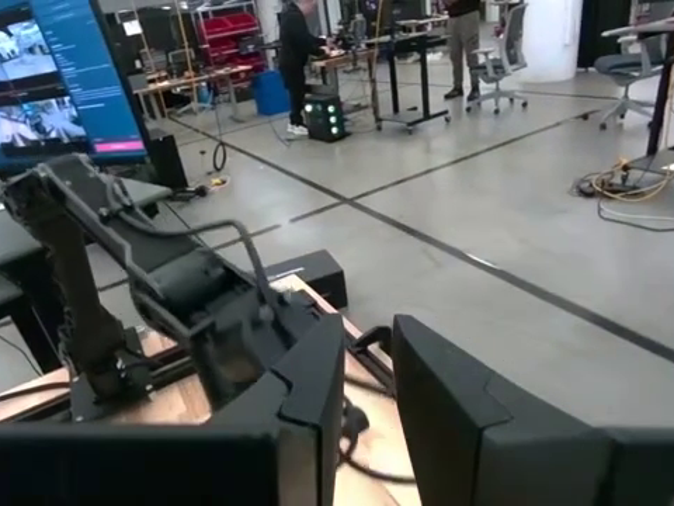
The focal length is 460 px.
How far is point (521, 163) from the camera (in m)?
3.847
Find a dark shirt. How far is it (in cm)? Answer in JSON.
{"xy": [301, 47], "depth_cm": 465.1}
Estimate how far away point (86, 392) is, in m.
0.731
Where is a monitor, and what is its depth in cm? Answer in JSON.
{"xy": [13, 56], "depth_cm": 102.1}
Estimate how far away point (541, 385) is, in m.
1.791
